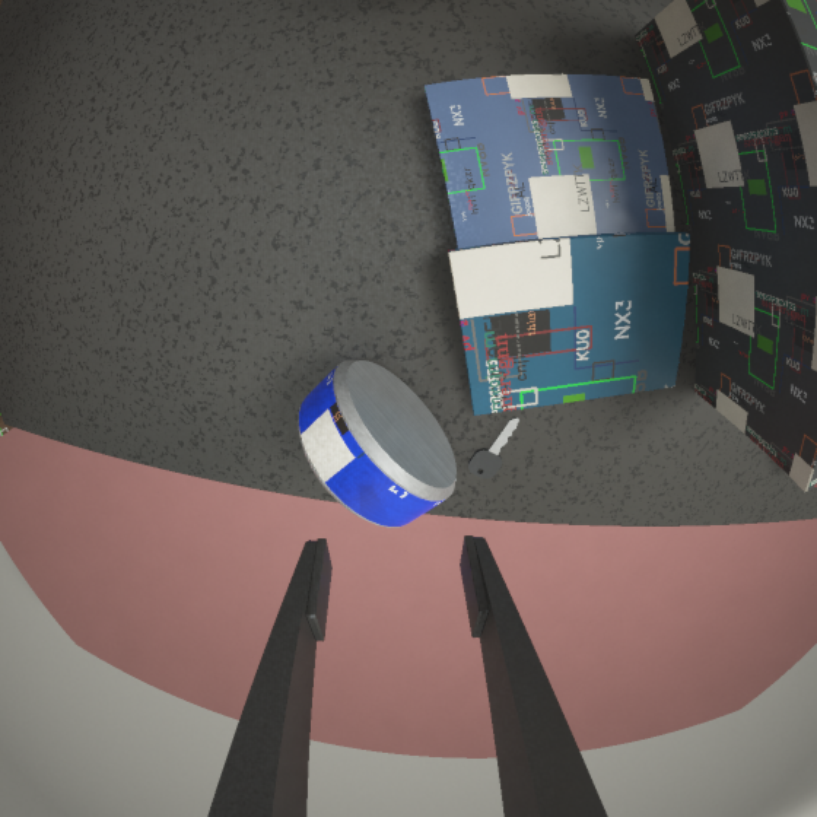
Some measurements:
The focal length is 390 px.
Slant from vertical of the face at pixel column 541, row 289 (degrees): 81
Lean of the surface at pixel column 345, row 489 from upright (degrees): 82
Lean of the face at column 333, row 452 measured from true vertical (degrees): 61
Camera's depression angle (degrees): 64
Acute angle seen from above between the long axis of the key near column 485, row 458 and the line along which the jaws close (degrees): 63
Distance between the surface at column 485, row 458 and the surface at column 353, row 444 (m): 0.115
